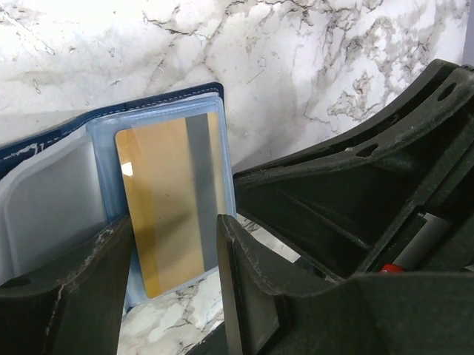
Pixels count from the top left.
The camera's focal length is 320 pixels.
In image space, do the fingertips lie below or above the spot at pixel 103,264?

Above.

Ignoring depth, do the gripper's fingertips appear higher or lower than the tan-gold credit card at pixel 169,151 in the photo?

Lower.

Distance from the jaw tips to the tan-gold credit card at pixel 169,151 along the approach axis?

Approx. 25 mm.

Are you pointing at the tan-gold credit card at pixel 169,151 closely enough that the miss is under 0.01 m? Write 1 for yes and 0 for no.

0

